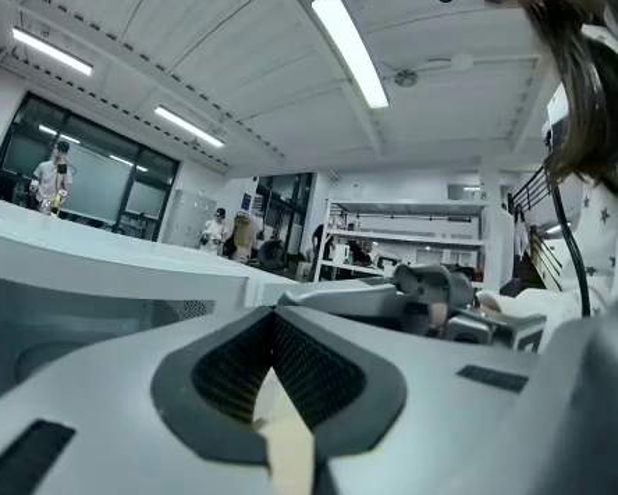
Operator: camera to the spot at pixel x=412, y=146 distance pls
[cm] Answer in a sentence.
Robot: The spot at pixel x=412, y=146 appears at a camera distance of 297.2 cm.
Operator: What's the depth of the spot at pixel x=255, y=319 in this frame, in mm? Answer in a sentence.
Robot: The distance between the lens and the spot at pixel x=255, y=319 is 97 mm.
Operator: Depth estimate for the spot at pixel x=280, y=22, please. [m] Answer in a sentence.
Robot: Looking through the camera, the spot at pixel x=280, y=22 is about 1.179 m away.
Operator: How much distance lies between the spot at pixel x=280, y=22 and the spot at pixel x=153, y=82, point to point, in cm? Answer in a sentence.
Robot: distance from the spot at pixel x=280, y=22 to the spot at pixel x=153, y=82 is roughly 177.5 cm
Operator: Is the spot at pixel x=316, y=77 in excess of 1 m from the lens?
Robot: yep
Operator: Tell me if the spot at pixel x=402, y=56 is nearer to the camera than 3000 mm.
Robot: yep
